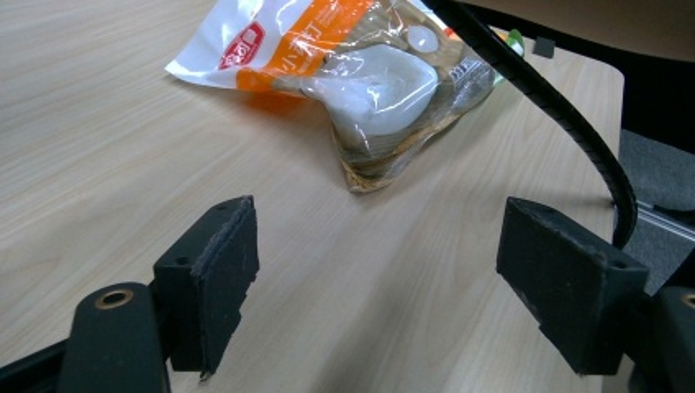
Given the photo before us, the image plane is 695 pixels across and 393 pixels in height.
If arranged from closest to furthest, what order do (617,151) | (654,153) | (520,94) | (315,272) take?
(315,272) → (617,151) → (520,94) → (654,153)

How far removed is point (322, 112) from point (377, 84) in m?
0.056

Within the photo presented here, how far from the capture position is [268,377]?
14.3 cm

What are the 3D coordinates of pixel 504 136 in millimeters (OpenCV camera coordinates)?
(119, -46, 269)

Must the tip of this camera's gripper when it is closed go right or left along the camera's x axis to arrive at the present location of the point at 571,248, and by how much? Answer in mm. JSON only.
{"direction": "right", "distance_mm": 38}

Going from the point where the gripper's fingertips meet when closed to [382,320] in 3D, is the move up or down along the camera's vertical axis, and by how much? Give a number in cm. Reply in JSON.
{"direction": "down", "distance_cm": 4.9}

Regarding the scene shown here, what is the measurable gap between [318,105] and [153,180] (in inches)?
5.00

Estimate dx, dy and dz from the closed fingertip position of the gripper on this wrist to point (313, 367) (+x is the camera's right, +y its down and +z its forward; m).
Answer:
(-0.024, 0.063, 0.033)

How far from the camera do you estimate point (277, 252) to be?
181 mm

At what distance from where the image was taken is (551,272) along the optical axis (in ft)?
0.266

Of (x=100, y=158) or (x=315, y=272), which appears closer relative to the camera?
(x=315, y=272)

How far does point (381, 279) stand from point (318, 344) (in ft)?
0.145

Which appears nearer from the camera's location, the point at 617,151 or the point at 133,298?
the point at 133,298

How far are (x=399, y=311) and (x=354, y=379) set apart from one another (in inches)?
1.44

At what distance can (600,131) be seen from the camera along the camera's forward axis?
0.288m

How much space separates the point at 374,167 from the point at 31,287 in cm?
17.5

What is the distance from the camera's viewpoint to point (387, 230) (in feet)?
0.651

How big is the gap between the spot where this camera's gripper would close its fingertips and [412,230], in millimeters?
92

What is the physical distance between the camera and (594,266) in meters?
0.069

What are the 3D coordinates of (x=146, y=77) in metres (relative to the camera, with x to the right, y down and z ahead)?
(-0.154, -0.092, 0.271)

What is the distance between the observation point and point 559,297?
7.9cm

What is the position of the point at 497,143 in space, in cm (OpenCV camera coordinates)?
(11.1, -4.0, 26.3)

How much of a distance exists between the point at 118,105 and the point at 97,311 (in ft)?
0.762

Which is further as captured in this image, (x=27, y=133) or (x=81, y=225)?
(x=27, y=133)

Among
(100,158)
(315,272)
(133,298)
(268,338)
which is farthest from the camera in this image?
(100,158)

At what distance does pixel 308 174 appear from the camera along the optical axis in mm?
221

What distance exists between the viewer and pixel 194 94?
10.36 inches
